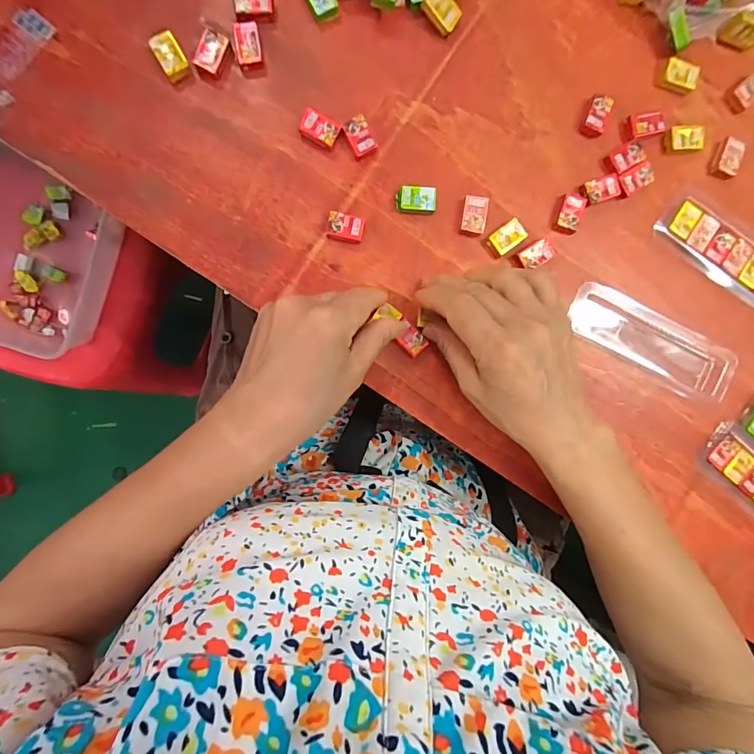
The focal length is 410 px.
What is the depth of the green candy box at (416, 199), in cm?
29.3
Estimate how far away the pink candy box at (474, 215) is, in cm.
29.6
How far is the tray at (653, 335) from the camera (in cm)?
31.2
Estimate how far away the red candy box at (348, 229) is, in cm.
29.0
